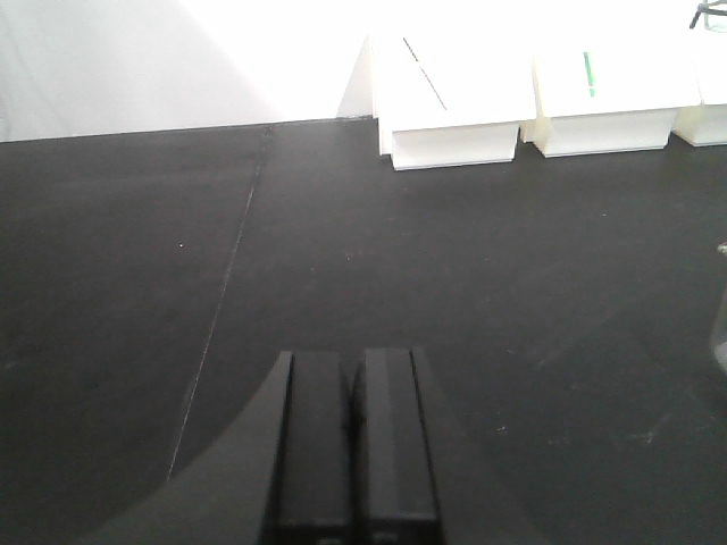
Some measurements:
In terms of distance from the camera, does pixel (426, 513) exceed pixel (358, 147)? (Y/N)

N

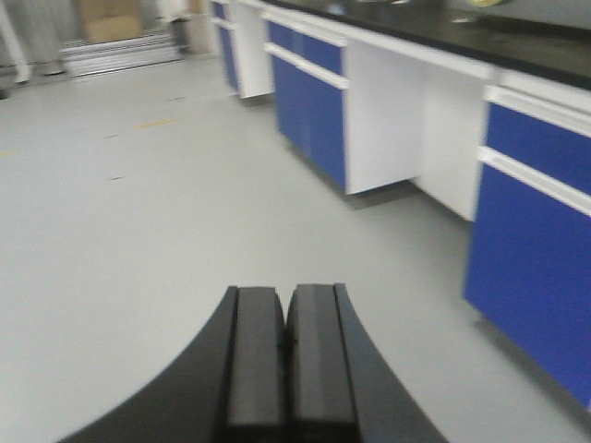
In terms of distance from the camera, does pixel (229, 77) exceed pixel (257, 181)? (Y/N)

Y

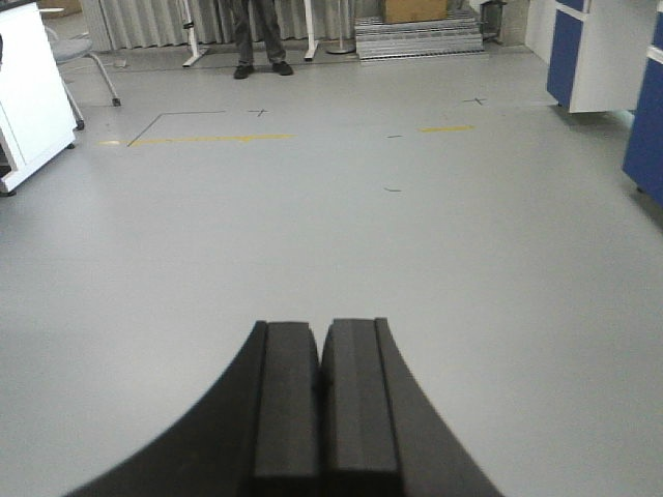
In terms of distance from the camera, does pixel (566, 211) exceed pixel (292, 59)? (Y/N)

N

